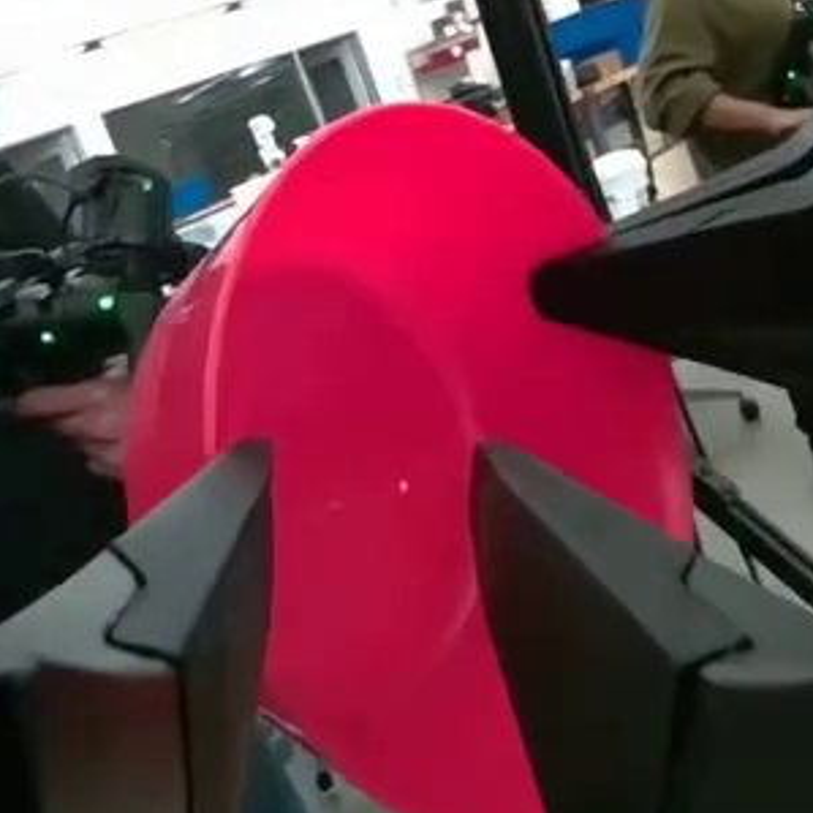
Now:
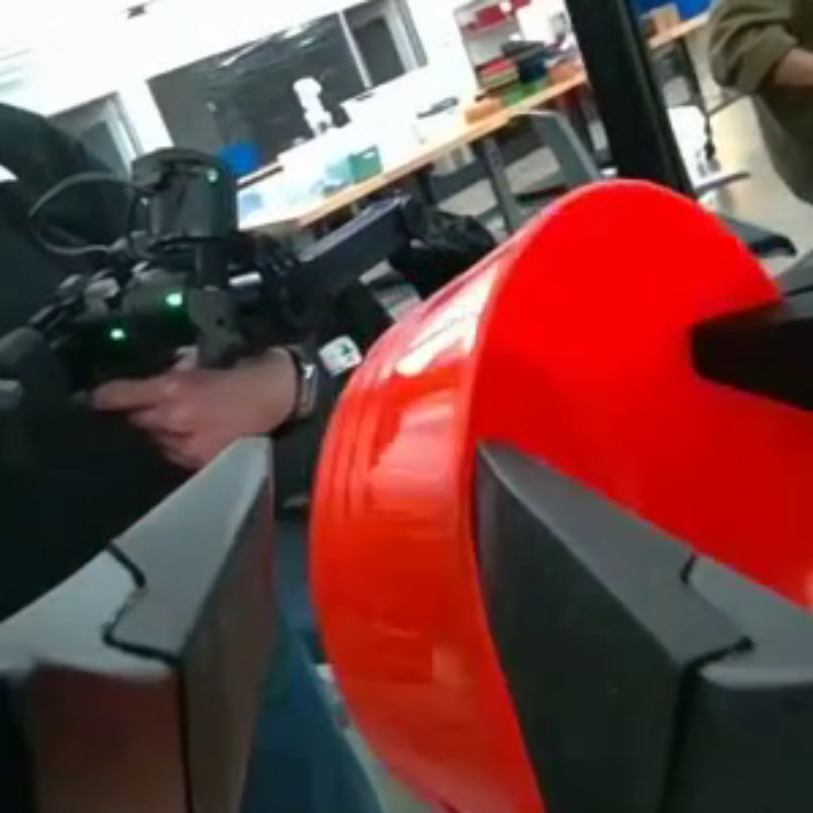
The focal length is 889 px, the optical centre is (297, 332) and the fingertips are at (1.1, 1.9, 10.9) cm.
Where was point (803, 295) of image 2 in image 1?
[630, 232]
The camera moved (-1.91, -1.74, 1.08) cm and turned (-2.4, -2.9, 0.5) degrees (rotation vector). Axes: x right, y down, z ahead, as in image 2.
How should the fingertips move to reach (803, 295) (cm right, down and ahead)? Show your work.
In image 1: (630, 232)
Lens distortion: small
Corrected for the turn = (630, 232) rotated by (2.4, 2.9, -0.5) degrees = (683, 188)
Disparity in x = 683 − 803 = -120 px
Pixels from centre = 683 − 297 = 386 px
Depth = (focal length × move right − pixels from centre × move ahead) ÷ disparity = (889 × (-1.91) − 386 × 1.08) ÷ (-120) = (-1697.99 − 416.88) ÷ (-120) = -2114.87 ÷ (-120) = 17.6 cm
Right of the camera = (x − centre x) × depth ÷ focal length = (803 − 297) × 17.6 ÷ 889 = 10.0 cm
Down from the camera = (y − centre y) × depth ÷ focal length = (295 − 332) × 17.6 ÷ 889 = -0.7 cm
From the fingertips = (right, down, depth) − fingertips = (10.0, -0.7, 17.6) − (1.1, 1.9, 10.9) = (8.9, -2.6, 6.7) cm
Between the fingers? no
